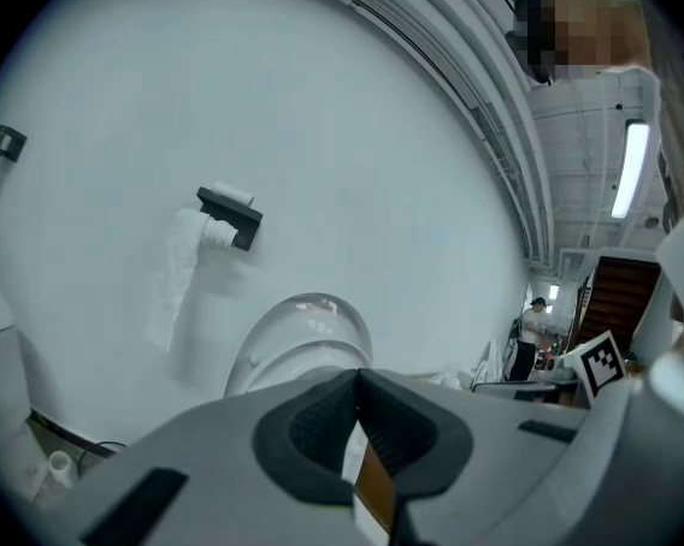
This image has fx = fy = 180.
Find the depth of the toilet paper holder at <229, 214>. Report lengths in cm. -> approximately 40.5 centimetres
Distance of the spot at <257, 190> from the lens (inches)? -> approximately 19.5 inches
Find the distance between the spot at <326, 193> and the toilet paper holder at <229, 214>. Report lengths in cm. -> approximately 32.4 centimetres
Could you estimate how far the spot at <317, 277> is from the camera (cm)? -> approximately 60.4 centimetres
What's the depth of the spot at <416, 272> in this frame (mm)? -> approximately 836 millimetres
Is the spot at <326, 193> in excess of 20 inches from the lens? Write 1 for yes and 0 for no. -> 1
